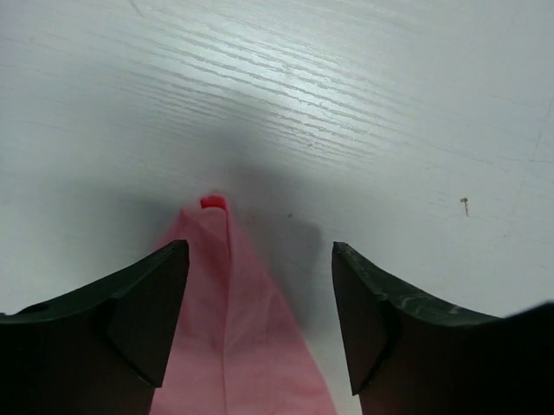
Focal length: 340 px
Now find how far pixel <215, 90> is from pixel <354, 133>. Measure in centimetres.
It's about 6.5 cm.
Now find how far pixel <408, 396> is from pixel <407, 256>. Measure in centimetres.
It's about 11.4 cm.
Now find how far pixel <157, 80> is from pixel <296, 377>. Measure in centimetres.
It's about 16.7 cm.
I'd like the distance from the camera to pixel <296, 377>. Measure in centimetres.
It's about 18.8 cm away.
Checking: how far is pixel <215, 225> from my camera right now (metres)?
0.162 m.
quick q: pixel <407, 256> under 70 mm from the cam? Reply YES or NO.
NO.
